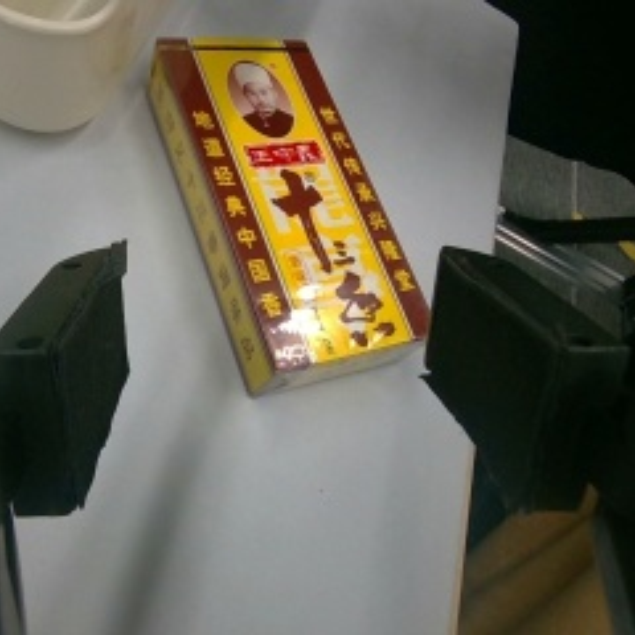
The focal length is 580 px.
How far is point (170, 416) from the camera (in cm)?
16.3
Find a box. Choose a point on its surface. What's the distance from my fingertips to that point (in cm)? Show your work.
Where the fingertips would meet: pixel (268, 292), depth ≈ 10.8 cm
Box: pixel (318, 295), depth ≈ 16.8 cm
Forward = object depth - fingertip depth = 16.8 - 10.8 = 6.0 cm
Right of the fingertips ≈ 1.7 cm
Down from the fingertips ≈ -0.2 cm
Distance = √(forward² + right² + down²) = √(6.0² + 1.7² + (-0.2)²) = 6.2 cm
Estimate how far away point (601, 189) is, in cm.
153.7
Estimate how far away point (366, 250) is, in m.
0.180
